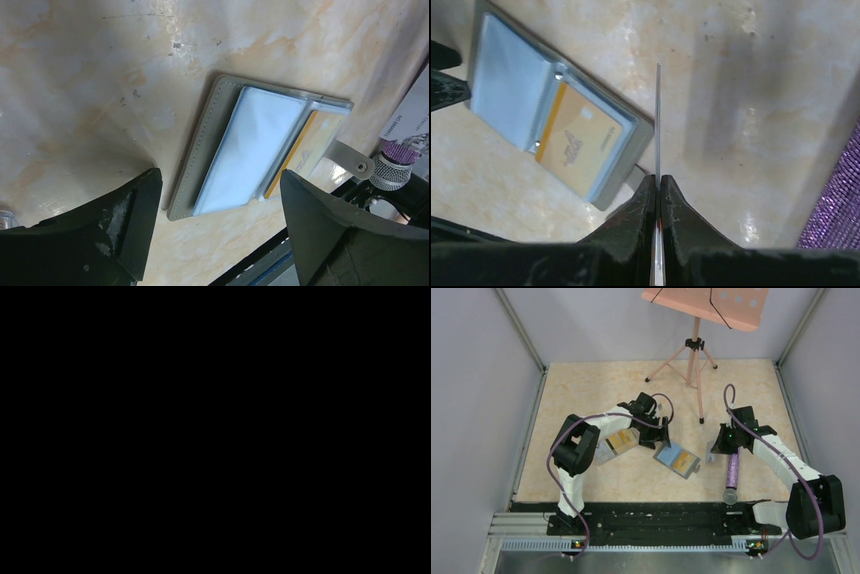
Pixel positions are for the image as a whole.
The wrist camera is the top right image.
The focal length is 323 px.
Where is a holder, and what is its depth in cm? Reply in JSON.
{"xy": [512, 81], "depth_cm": 23.9}
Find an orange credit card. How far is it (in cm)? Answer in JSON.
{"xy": [576, 137], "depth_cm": 23.6}
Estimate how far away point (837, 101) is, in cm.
16.4
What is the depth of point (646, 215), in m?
0.09
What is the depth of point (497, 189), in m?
0.34
